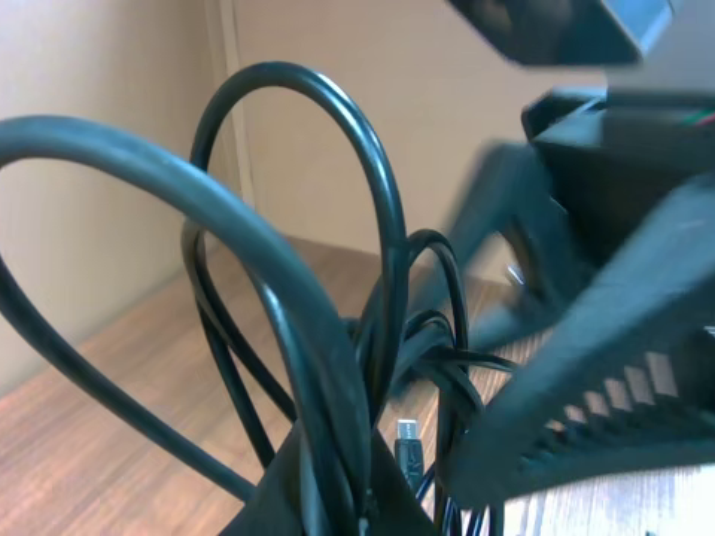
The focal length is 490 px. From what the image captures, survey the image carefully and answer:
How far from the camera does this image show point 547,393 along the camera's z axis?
3.88 inches

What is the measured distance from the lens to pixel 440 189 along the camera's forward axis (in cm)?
82.3

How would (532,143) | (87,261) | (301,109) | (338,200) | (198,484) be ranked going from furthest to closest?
(338,200), (301,109), (87,261), (198,484), (532,143)

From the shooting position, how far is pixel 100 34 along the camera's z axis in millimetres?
646

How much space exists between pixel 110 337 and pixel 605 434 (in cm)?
75.4

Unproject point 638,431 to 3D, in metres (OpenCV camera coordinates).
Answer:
(0.061, 0.036, 0.107)

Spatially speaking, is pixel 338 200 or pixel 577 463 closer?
pixel 577 463

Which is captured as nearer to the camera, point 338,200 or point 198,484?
point 198,484

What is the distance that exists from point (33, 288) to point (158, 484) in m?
0.33

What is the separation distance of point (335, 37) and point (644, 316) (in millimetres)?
787

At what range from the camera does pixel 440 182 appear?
81.5 centimetres

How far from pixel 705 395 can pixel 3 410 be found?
0.73 meters

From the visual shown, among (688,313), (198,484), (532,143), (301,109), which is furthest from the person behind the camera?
(301,109)

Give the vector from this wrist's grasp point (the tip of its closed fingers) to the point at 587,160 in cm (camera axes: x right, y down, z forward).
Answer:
(6.3, -6.1, 3.0)

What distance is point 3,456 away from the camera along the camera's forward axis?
533 mm

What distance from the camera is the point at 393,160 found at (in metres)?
0.83

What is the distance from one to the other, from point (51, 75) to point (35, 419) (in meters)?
0.44

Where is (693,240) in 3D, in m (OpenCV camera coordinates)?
(0.060, -0.005, 0.088)

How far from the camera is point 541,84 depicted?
0.68 metres

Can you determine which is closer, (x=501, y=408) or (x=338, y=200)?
(x=501, y=408)

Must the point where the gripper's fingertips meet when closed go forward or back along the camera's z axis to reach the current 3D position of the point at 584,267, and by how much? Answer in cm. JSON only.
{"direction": "forward", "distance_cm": 6.5}

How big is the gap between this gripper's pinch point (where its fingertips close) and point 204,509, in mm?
470

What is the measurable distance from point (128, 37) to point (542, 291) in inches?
29.14

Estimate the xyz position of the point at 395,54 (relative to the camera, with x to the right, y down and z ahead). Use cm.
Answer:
(5.8, -33.1, 74.8)

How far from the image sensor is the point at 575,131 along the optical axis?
132 millimetres

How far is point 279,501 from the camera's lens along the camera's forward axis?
0.215 ft

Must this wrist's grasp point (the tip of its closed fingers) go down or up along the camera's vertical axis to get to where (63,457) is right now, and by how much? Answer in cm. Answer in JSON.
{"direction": "down", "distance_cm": 18.4}
